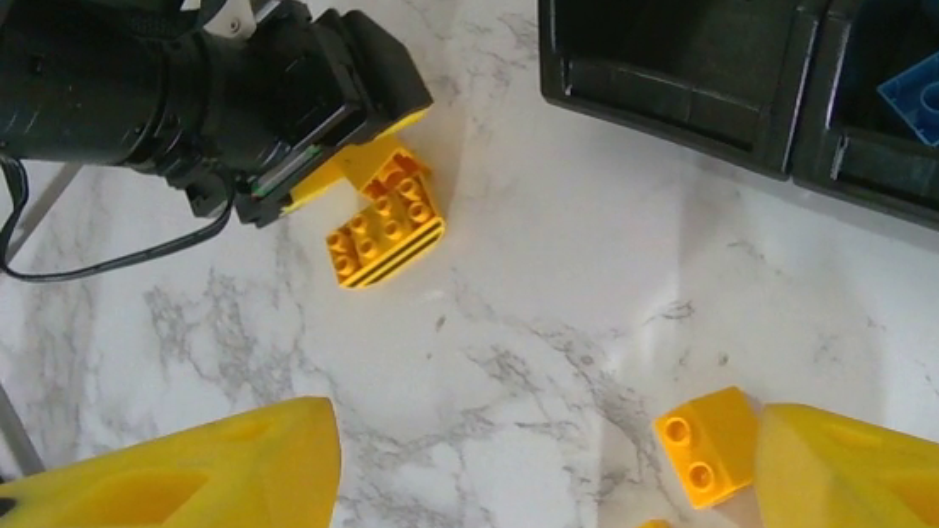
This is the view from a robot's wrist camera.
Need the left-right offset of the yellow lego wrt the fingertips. right by 5.5 cm
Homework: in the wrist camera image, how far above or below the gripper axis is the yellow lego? down by 10.5 cm
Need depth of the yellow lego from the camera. 22.6 cm
